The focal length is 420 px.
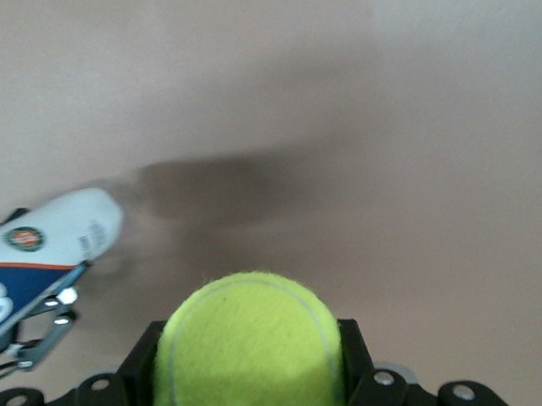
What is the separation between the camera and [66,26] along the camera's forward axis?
43.7 centimetres

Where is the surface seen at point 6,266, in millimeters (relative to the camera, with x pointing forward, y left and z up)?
(320, 201, -48)

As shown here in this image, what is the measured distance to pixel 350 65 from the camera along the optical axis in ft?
1.251

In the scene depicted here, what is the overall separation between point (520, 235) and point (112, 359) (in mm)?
575

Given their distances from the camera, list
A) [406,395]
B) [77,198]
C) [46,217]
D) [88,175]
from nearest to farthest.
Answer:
1. [406,395]
2. [46,217]
3. [77,198]
4. [88,175]

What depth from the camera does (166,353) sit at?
5.21 inches

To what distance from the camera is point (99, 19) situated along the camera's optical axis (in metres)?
0.425

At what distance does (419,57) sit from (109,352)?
578 millimetres

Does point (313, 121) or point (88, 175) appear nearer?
point (313, 121)

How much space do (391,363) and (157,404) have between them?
1.440 ft

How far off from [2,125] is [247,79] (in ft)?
1.046

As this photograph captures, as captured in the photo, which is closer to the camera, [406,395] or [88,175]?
[406,395]

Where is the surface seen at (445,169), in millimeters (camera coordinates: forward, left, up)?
(398, -170, 33)

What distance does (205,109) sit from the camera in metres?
0.436

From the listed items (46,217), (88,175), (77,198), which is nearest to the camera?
(46,217)

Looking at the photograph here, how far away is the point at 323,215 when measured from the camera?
0.451 meters

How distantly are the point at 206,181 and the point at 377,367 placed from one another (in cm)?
37.2

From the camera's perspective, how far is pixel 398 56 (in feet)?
1.206

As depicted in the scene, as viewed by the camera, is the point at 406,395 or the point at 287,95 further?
the point at 287,95

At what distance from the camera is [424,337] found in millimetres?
481

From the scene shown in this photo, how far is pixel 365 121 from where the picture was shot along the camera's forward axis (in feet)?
1.309

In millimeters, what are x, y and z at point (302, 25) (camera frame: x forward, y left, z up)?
(378, -29, 166)

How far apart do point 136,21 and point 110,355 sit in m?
0.474
